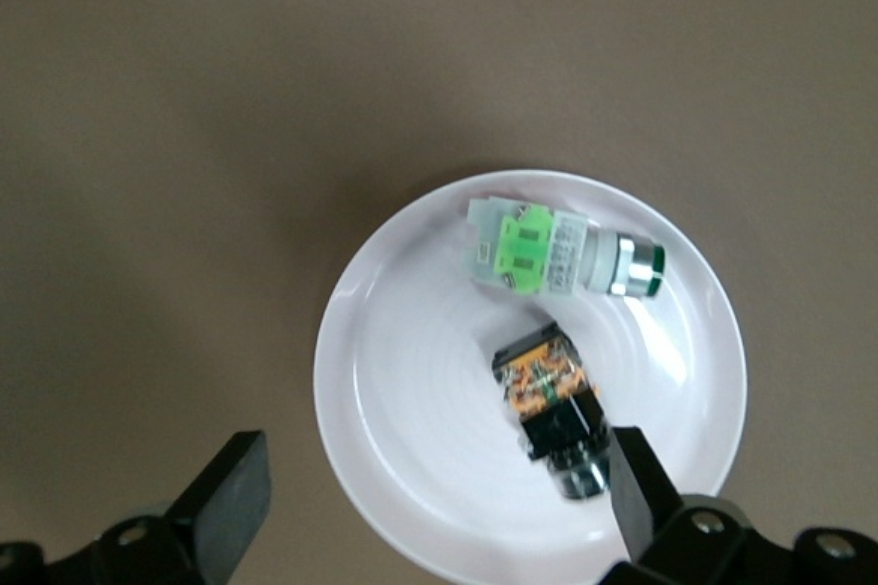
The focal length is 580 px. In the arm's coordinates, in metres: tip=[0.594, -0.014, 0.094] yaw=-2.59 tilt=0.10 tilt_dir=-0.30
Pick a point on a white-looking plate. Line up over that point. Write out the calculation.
White-looking plate: pixel (414, 376)
Going straight down, the gripper lands at: (464, 351)
Gap right in the image ≈ -0.023 m
Gap up in the image ≈ -0.012 m
Image right, in the arm's axes = (cos(yaw), sin(yaw)) = (cos(-2.59), sin(-2.59)) = (-0.852, -0.524)
Image up, in the arm's axes = (-sin(yaw), cos(yaw)) = (0.524, -0.852)
Move = gap right × image right + gap up × image up = -0.023 × (-0.852, -0.524) + (-0.012) × (0.524, -0.852) = (0.013, 0.022) m
Goal = tip + move = (0.594, -0.014) + (0.013, 0.022) = (0.607, 0.008) m
Length of the move = √(0.013² + 0.022²) = 0.026 m
Lined up before moving (within 0.02 m)? 0.026 ≥ 0.02, so no
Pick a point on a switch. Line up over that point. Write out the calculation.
Switch: pixel (551, 403)
Going straight down, the gripper lands at: (464, 351)
Gap right in the image ≈ 0.037 m
Gap up in the image ≈ -0.016 m
Image right, in the arm's axes = (cos(yaw), sin(yaw)) = (cos(-2.59), sin(-2.59)) = (-0.852, -0.524)
Image up, in the arm's axes = (-sin(yaw), cos(yaw)) = (0.524, -0.852)
Move = gap right × image right + gap up × image up = 0.037 × (-0.852, -0.524) + (-0.016) × (0.524, -0.852) = (-0.040, -0.006) m
Goal = tip + move = (0.594, -0.014) + (-0.040, -0.006) = (0.554, -0.020) m
Length of the move = √((-0.040)² + (-0.006)²) = 0.040 m
Lined up before moving (within 0.02 m)? 0.040 ≥ 0.02, so no
